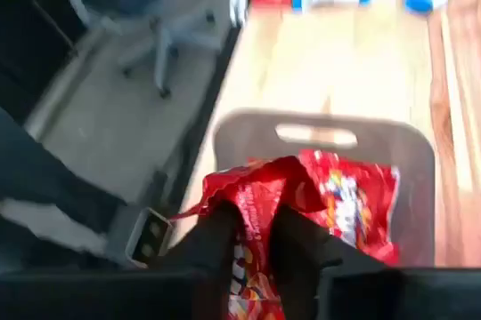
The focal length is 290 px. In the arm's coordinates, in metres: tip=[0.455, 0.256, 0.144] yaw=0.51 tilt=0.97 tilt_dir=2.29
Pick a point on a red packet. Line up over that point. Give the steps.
Red packet: at (256, 192)
Spot straight below the gripper: (253, 209)
Error right in the picture ≈ 0.004 m
Error up in the picture ≈ 0.000 m
Picture right, in the arm's axes = (cos(yaw), sin(yaw)) = (cos(0.51), sin(0.51)) = (0.873, 0.488)
Picture up, in the arm's axes = (-sin(yaw), cos(yaw)) = (-0.488, 0.873)
Move = error right * picture right + error up * picture up = 0.004 * (0.873, 0.488) + 0.000 * (-0.488, 0.873) = (0.003, 0.002) m
New position = tip + move = (0.455, 0.256) + (0.003, 0.002) = (0.458, 0.258) m
Distance to move = sqrt(0.003^2 + 0.002^2) = 0.004 m
Lined up already (within 0.02 m)? 0.004 < 0.02, so yes
